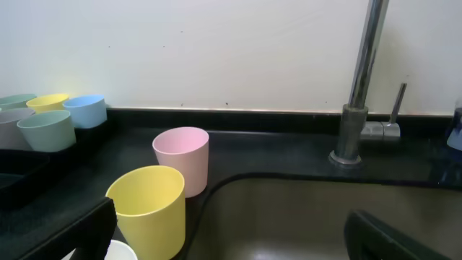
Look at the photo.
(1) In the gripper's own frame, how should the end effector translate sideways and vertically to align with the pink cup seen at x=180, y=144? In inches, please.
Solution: left: 3.1 inches, then down: 4.4 inches
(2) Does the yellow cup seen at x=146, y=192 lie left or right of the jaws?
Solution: left
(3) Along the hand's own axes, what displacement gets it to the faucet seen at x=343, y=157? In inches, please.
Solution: right: 7.2 inches, then down: 5.8 inches, then forward: 9.9 inches
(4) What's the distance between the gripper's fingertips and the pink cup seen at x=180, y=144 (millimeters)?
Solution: around 266 millimeters
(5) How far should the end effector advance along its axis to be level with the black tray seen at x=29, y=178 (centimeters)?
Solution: around 18.7 centimeters
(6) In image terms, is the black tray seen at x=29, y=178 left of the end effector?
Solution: yes
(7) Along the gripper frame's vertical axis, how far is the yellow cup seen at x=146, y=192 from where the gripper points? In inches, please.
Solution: down: 4.7 inches
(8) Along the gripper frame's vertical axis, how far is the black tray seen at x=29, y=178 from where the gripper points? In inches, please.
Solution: down: 5.6 inches
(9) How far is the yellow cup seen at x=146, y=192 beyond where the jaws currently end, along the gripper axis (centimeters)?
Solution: around 13.4 centimeters
